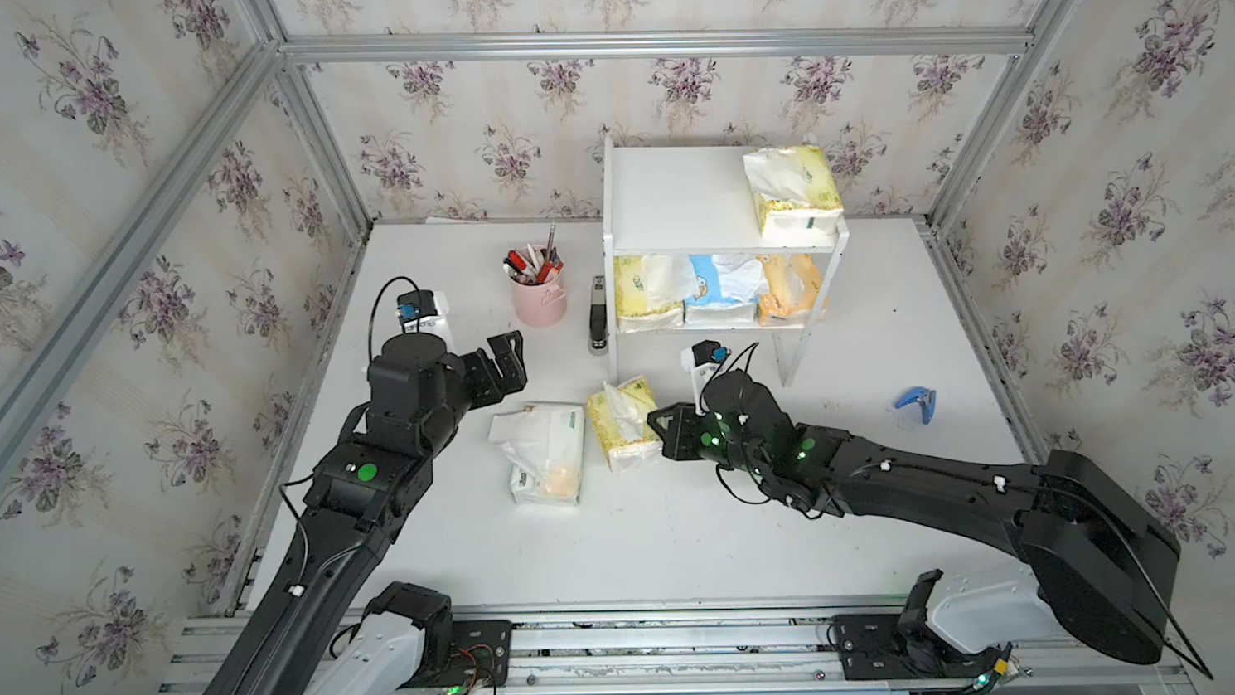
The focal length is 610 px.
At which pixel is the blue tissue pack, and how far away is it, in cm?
(710, 305), 83.7 cm
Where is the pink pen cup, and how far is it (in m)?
(538, 305), 1.009 m
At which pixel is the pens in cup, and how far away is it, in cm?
(530, 267), 102.3 cm
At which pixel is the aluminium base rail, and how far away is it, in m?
(600, 673), 0.734 m
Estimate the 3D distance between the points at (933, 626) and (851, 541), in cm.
20.7
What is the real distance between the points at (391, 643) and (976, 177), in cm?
118.7
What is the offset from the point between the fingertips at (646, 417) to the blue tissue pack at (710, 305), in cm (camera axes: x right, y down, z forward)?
8.8, -15.2, 1.1
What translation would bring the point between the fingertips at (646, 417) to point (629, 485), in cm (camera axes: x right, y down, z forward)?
-2.4, 11.1, 5.4
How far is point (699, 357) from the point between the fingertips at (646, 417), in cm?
12.8
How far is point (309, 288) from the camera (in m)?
1.089
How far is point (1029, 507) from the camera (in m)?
0.457
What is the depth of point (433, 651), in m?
0.656
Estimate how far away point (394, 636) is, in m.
0.610
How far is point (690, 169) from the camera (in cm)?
81.7
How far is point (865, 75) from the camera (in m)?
1.045
